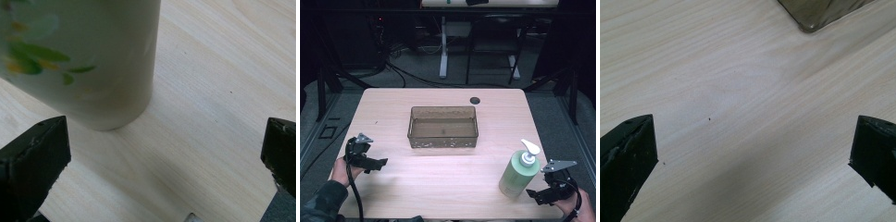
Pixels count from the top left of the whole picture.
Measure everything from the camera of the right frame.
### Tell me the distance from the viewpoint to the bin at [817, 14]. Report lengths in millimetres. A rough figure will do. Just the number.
175

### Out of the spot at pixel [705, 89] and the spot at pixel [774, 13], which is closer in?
spot at pixel [705, 89]

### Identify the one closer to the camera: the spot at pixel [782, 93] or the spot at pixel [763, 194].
spot at pixel [763, 194]

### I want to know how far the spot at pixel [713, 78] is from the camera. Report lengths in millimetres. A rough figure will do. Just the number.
175

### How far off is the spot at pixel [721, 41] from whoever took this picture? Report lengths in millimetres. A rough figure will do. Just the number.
188

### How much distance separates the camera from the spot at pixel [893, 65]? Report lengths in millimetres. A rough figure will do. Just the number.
186

